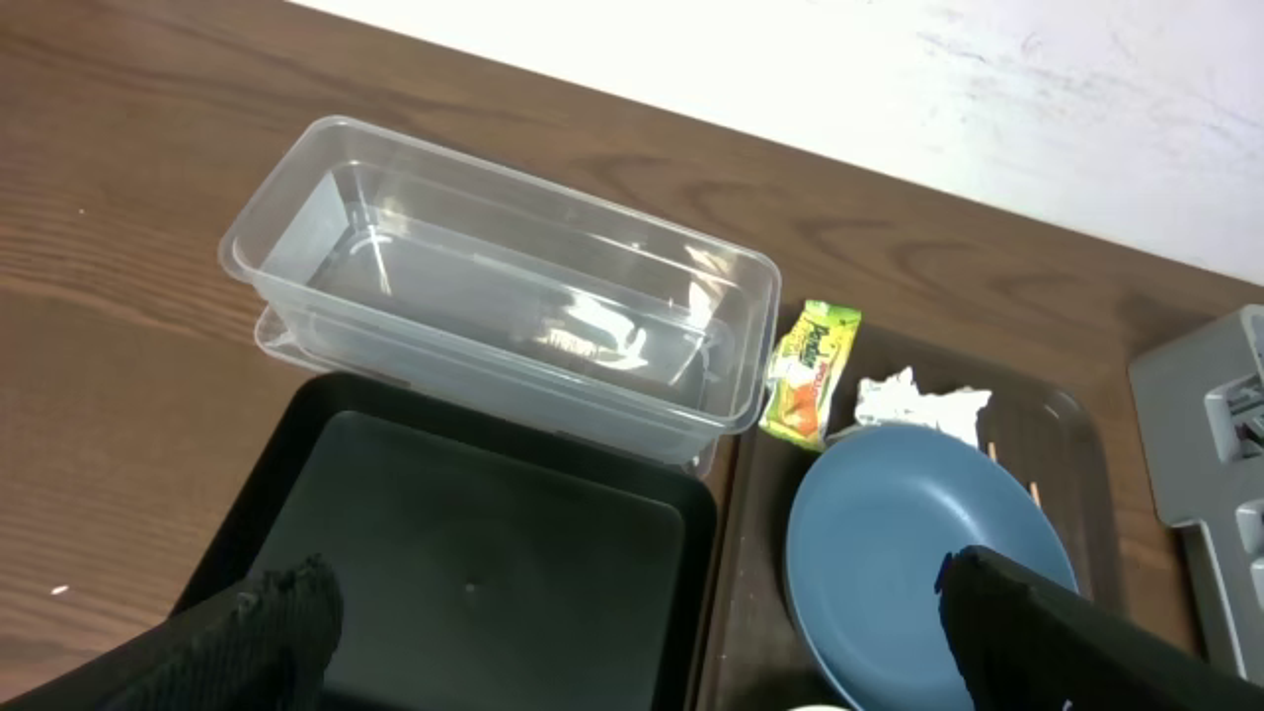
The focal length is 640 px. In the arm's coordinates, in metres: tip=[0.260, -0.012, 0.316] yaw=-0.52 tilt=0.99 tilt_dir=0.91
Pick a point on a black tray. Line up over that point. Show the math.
Black tray: pixel (516, 544)
Where the gripper would land: (511, 683)
Offset right in the image ≈ -0.005 m
Offset up in the image ≈ 0.079 m
Image right, in the arm's axes = (cos(yaw), sin(yaw)) = (cos(-0.52), sin(-0.52)) = (0.868, -0.497)
Image up, in the arm's axes = (-sin(yaw), cos(yaw)) = (0.497, 0.868)
Move = offset right × image right + offset up × image up = -0.005 × (0.868, -0.497) + 0.079 × (0.497, 0.868) = (0.035, 0.071) m
Target = tip + move = (0.260, -0.012) + (0.035, 0.071) = (0.295, 0.059) m
Distance to move = √(0.035² + 0.071²) = 0.079 m
Lined up before moving (within 0.02 m)? 0.079 ≥ 0.02, so no
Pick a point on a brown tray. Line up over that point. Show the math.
Brown tray: pixel (761, 678)
Where the gripper would land: (511, 683)
Offset right in the image ≈ 0.152 m
Offset up in the image ≈ 0.006 m
Image right, in the arm's axes = (cos(yaw), sin(yaw)) = (cos(-0.52), sin(-0.52)) = (0.868, -0.497)
Image up, in the arm's axes = (-sin(yaw), cos(yaw)) = (0.497, 0.868)
Move = offset right × image right + offset up × image up = 0.152 × (0.868, -0.497) + 0.006 × (0.497, 0.868) = (0.135, -0.070) m
Target = tip + move = (0.260, -0.012) + (0.135, -0.070) = (0.395, -0.082) m
Distance to move = √(0.135² + (-0.070)²) = 0.152 m
Lined up before moving (within 0.02 m)? 0.152 ≥ 0.02, so no
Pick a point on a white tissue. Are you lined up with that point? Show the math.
White tissue: pixel (889, 403)
Where the gripper would land: (511, 683)
Offset right in the image ≈ 0.261 m
Offset up in the image ≈ 0.194 m
Image right, in the arm's axes = (cos(yaw), sin(yaw)) = (cos(-0.52), sin(-0.52)) = (0.868, -0.497)
Image up, in the arm's axes = (-sin(yaw), cos(yaw)) = (0.497, 0.868)
Move = offset right × image right + offset up × image up = 0.261 × (0.868, -0.497) + 0.194 × (0.497, 0.868) = (0.323, 0.039) m
Target = tip + move = (0.260, -0.012) + (0.323, 0.039) = (0.583, 0.027) m
Distance to move = √(0.323² + 0.039²) = 0.325 m
Lined up (within 0.02 m)? 0.325 ≥ 0.02, so no
